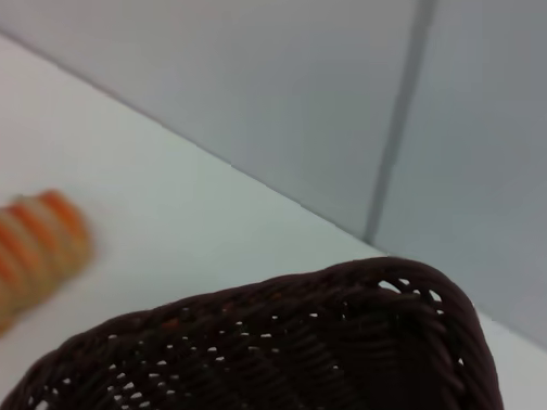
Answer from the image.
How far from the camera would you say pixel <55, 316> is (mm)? Around 389 millimeters.
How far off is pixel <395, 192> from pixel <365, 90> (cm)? About 7.4 centimeters apart.
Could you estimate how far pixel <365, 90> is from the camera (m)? Depth: 0.363 meters.
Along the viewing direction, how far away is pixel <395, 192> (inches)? Approximately 15.9 inches.
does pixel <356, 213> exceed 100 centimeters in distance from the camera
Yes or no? No.
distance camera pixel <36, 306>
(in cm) Its depth is about 39.2 centimeters.
